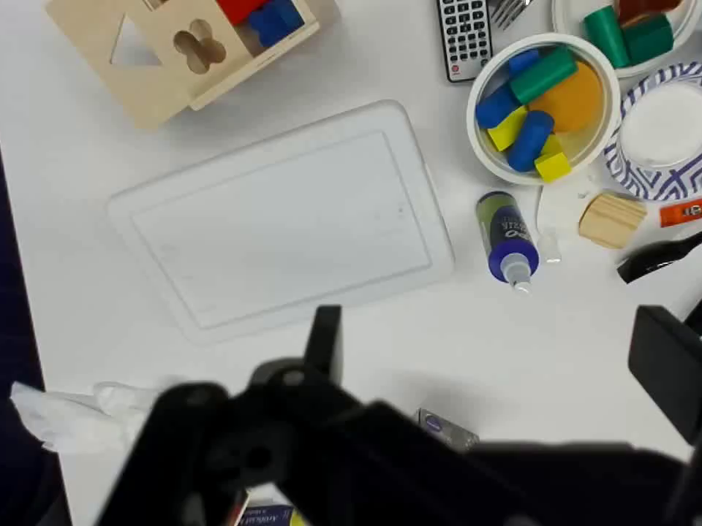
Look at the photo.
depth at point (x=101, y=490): 97.5 centimetres
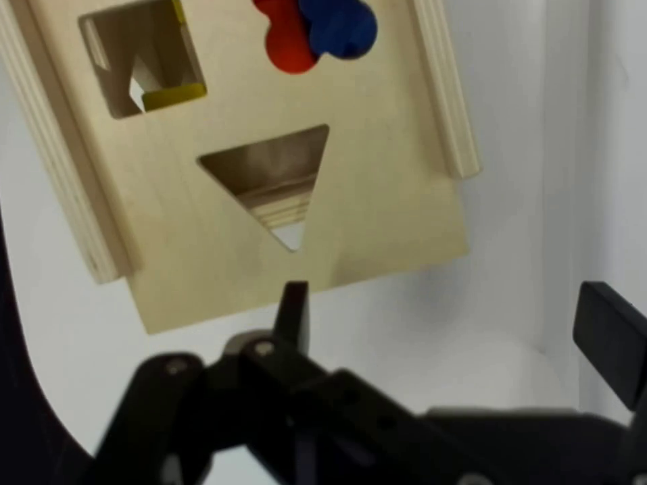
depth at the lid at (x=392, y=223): 18.2 centimetres
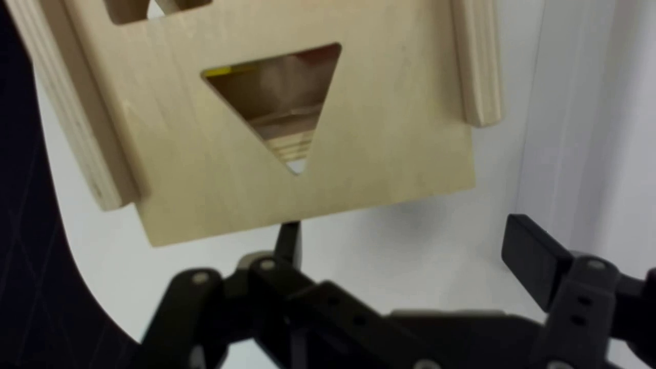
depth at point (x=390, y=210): 27.9 centimetres
